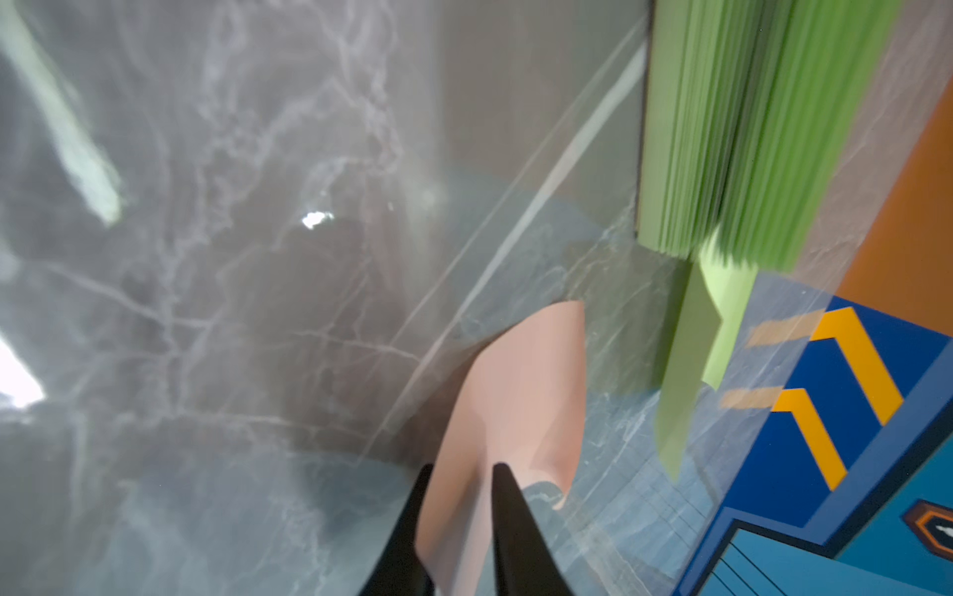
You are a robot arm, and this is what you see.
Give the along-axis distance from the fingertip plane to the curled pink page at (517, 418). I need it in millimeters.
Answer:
Around 16 millimeters forward.
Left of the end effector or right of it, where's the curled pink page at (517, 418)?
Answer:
I'd say right.
